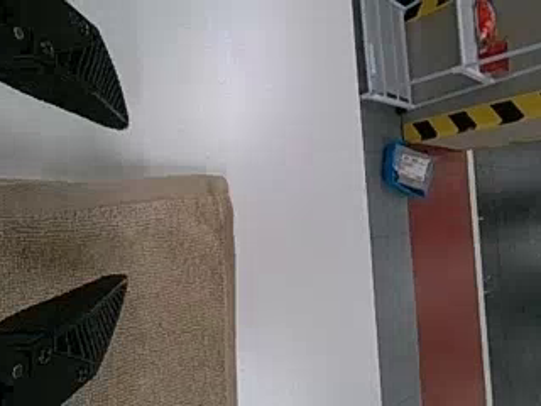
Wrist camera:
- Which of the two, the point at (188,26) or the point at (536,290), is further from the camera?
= point at (536,290)
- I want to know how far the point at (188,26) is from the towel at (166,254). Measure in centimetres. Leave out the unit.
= 16.0
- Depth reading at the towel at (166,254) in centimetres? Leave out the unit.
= 23.5
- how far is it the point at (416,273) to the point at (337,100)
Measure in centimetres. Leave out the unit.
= 185.6
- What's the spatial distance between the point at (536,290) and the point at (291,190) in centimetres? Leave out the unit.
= 404.8
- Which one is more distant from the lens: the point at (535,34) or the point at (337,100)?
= point at (535,34)
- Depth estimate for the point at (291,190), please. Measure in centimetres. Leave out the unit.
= 30.9
